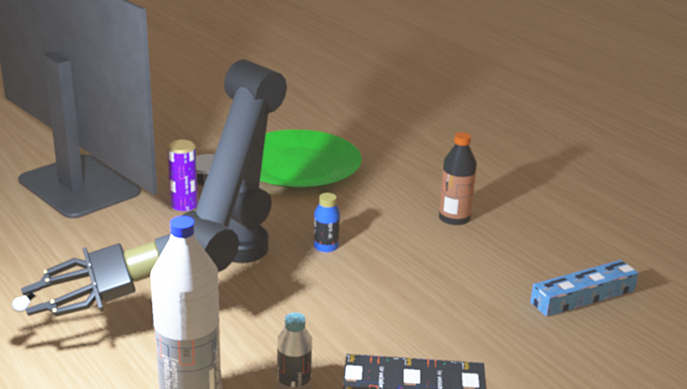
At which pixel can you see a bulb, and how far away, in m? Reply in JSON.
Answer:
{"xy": [23, 302], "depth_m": 1.468}

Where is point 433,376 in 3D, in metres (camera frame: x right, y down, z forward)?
(0.128, 0.258, 1.406)

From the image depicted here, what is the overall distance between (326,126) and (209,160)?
1.167 feet

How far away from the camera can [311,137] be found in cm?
220.0

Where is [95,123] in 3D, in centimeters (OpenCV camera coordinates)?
(-46.3, -13.2, 184.7)

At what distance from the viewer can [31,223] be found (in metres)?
1.862

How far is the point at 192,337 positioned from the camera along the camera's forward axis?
51.85 inches

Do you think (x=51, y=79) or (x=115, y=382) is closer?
(x=115, y=382)

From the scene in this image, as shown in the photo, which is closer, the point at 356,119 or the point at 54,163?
the point at 54,163

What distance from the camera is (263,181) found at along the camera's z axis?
2.038 m

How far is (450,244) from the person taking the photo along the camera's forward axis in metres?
1.850

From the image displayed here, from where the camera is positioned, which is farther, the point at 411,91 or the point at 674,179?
the point at 411,91

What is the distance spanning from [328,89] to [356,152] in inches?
15.43

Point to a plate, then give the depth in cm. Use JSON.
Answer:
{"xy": [307, 158], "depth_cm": 213.0}

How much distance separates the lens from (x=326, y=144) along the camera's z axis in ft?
7.145

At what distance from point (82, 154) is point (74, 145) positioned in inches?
7.32

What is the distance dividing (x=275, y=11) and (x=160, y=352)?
1.810 m

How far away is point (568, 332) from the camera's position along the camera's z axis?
5.320ft

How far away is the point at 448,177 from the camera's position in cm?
187.3
